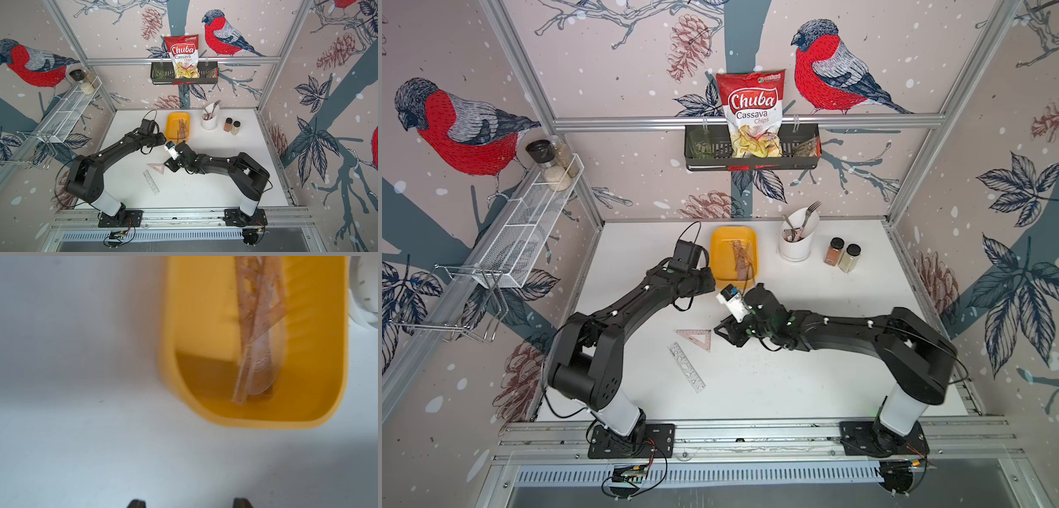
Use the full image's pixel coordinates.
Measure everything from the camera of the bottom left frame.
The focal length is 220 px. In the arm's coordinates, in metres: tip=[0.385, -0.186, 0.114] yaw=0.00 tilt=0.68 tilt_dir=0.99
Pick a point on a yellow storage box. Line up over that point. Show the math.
Yellow storage box: pixel (320, 325)
Where the gripper would land: (141, 455)
Error right in the image ≈ 0.159 m
Error up in the image ≈ 0.111 m
Image right, in the arm's axes = (cos(yaw), sin(yaw)) = (cos(0.00), sin(0.00)) = (1.000, 0.000)
Image up, in the arm's axes = (-sin(yaw), cos(yaw)) = (0.000, 1.000)
Move = error right · image right + error up · image up = 0.159 · (1.000, 0.000) + 0.111 · (0.000, 1.000) = (0.159, 0.111) m
Goal = tip + move = (0.385, -0.186) + (0.159, 0.111) = (0.544, -0.075) m
Length of the move = √(0.159² + 0.111²) = 0.194 m
Lined up before moving (within 0.02 m)? 0.194 ≥ 0.02, so no
